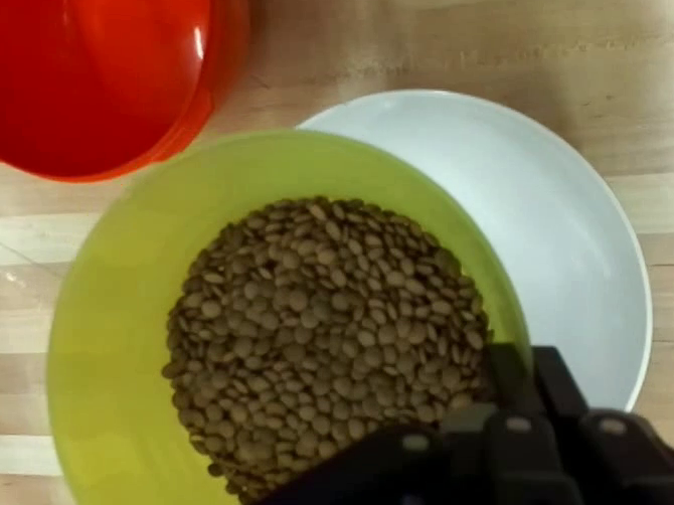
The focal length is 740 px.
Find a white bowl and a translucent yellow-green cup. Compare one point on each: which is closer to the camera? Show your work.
White bowl: at (535, 196), depth ~ 31.0 cm
Translucent yellow-green cup: at (150, 500), depth ~ 20.1 cm
Comparison: 20.1 < 31.0
Answer: translucent yellow-green cup
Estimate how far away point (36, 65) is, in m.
0.343
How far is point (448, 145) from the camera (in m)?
0.302
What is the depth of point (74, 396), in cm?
19.5
